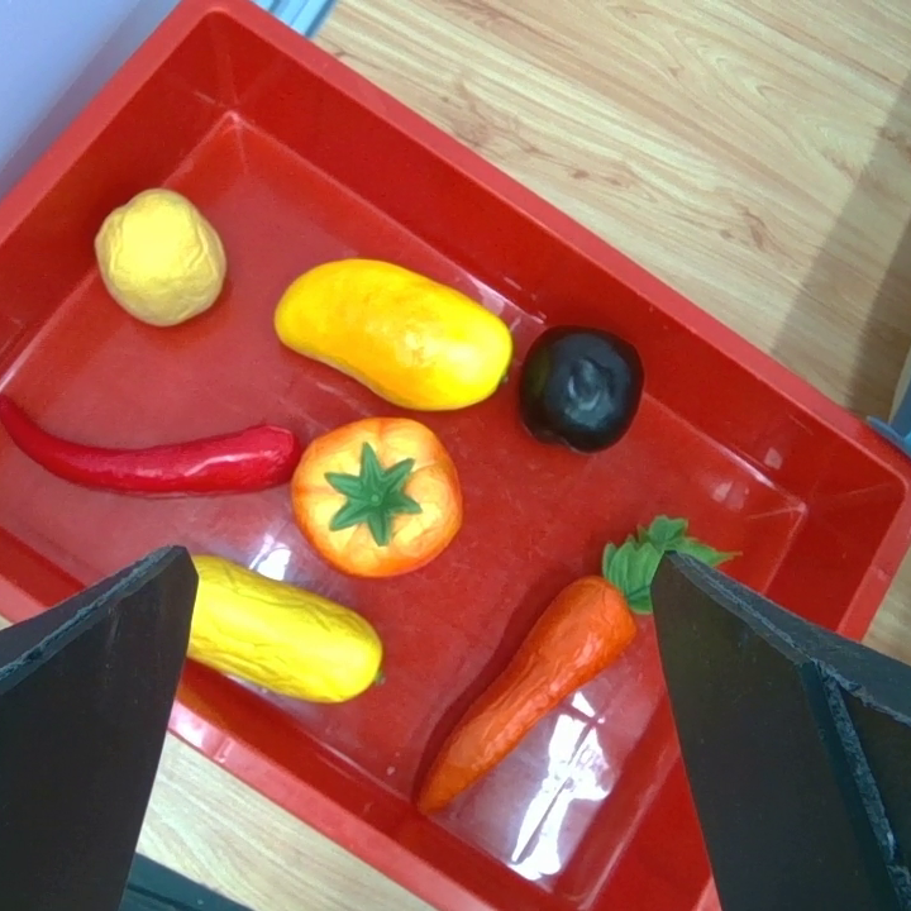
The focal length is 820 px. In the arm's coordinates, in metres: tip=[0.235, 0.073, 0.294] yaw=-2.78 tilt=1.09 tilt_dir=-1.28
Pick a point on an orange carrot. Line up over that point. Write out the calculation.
Orange carrot: pixel (548, 664)
Spot straight below the gripper: (355, 613)
Error right in the image ≈ 0.095 m
Error up in the image ≈ -0.024 m
Image right, in the arm's axes = (cos(yaw), sin(yaw)) = (cos(-2.78), sin(-2.78)) = (-0.935, -0.354)
Image up, in the arm's axes = (-sin(yaw), cos(yaw)) = (0.354, -0.935)
Move = error right × image right + error up × image up = 0.095 × (-0.935, -0.354) + (-0.024) × (0.354, -0.935) = (-0.097, -0.011) m
Goal = tip + move = (0.235, 0.073) + (-0.097, -0.011) = (0.138, 0.062) m
Length of the move = √((-0.097)² + (-0.011)²) = 0.098 m
Lined up before moving (within 0.02 m)? 0.098 ≥ 0.02, so no
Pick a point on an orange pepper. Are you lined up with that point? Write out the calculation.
Orange pepper: pixel (377, 497)
Spot straight below the gripper: (355, 613)
Error right in the image ≈ 0.007 m
Error up in the image ≈ 0.051 m
Image right, in the arm's axes = (cos(yaw), sin(yaw)) = (cos(-2.78), sin(-2.78)) = (-0.935, -0.354)
Image up, in the arm's axes = (-sin(yaw), cos(yaw)) = (0.354, -0.935)
Move = error right × image right + error up × image up = 0.007 × (-0.935, -0.354) + 0.051 × (0.354, -0.935) = (0.012, -0.050) m
Goal = tip + move = (0.235, 0.073) + (0.012, -0.050) = (0.247, 0.023) m
Length of the move = √(0.012² + (-0.050)²) = 0.051 m
Lined up (within 0.02 m)? 0.051 ≥ 0.02, so no
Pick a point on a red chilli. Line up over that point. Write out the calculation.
Red chilli: pixel (148, 462)
Spot straight below the gripper: (355, 613)
Error right in the image ≈ -0.102 m
Error up in the image ≈ 0.071 m
Image right, in the arm's axes = (cos(yaw), sin(yaw)) = (cos(-2.78), sin(-2.78)) = (-0.935, -0.354)
Image up, in the arm's axes = (-sin(yaw), cos(yaw)) = (0.354, -0.935)
Move = error right × image right + error up × image up = -0.102 × (-0.935, -0.354) + 0.071 × (0.354, -0.935) = (0.121, -0.030) m
Goal = tip + move = (0.235, 0.073) + (0.121, -0.030) = (0.356, 0.043) m
Length of the move = √(0.121² + (-0.030)²) = 0.125 m
Lined up before moving (within 0.02 m)? 0.125 ≥ 0.02, so no
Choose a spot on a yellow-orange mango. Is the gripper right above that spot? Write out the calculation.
Yellow-orange mango: pixel (392, 333)
Spot straight below the gripper: (355, 613)
Error right in the image ≈ 0.013 m
Error up in the image ≈ 0.132 m
Image right, in the arm's axes = (cos(yaw), sin(yaw)) = (cos(-2.78), sin(-2.78)) = (-0.935, -0.354)
Image up, in the arm's axes = (-sin(yaw), cos(yaw)) = (0.354, -0.935)
Move = error right × image right + error up × image up = 0.013 × (-0.935, -0.354) + 0.132 × (0.354, -0.935) = (0.035, -0.128) m
Goal = tip + move = (0.235, 0.073) + (0.035, -0.128) = (0.270, -0.055) m
Length of the move = √(0.035² + (-0.128)²) = 0.133 m
Lined up (within 0.02 m)? 0.133 ≥ 0.02, so no
